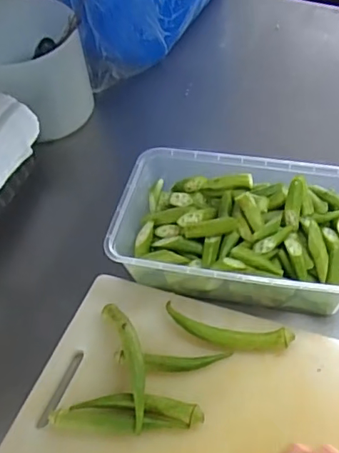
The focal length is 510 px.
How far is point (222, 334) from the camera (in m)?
0.482
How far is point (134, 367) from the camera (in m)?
0.459
